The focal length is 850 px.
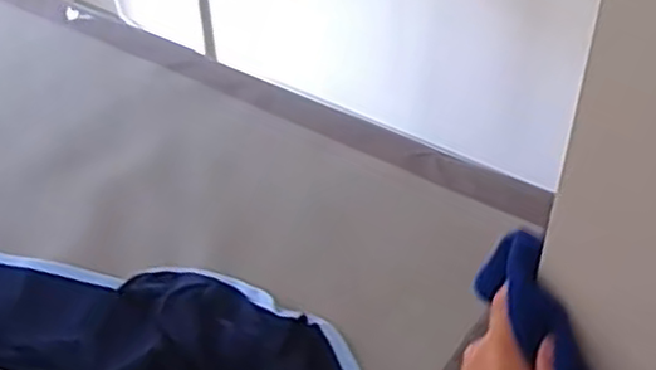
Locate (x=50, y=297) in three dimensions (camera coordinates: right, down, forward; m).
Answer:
(-0.442, 0.181, 1.348)

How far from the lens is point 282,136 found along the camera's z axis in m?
1.58

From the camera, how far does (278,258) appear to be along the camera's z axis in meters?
1.45

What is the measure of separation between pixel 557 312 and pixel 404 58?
6.417ft

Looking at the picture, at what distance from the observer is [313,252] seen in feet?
4.70

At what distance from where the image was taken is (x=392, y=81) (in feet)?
7.60

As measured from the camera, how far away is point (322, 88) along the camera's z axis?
92.47 inches

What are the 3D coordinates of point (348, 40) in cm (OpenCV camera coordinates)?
(5.8, -39.5, 236.0)

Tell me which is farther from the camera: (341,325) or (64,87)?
(64,87)

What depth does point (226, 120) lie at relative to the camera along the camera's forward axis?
1.69m

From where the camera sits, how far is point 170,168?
1.60 meters

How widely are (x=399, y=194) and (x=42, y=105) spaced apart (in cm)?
89.7

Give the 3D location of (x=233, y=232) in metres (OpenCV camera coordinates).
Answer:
(-0.169, 0.085, 1.513)

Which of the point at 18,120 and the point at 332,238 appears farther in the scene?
the point at 18,120

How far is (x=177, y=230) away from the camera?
153.4 centimetres

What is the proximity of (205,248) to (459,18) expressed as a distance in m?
1.12

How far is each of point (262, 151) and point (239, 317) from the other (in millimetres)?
384

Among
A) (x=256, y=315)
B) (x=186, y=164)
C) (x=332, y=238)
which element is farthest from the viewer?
(x=186, y=164)

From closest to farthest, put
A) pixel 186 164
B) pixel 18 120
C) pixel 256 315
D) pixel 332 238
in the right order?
pixel 256 315 → pixel 332 238 → pixel 186 164 → pixel 18 120

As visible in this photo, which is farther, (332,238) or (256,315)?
(332,238)

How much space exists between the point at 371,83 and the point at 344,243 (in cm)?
100.2

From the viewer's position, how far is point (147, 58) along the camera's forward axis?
1943mm

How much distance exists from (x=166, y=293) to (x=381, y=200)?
38.4 centimetres
